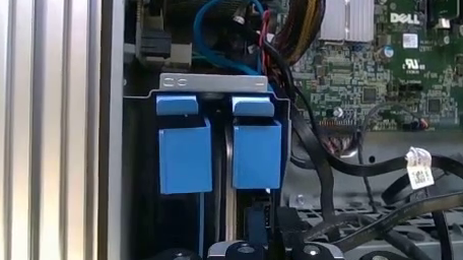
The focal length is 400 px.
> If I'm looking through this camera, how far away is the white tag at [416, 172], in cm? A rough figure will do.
21 cm.
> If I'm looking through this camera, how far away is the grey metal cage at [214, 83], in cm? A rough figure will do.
16 cm.
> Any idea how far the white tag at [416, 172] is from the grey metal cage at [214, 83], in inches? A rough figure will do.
5 in.
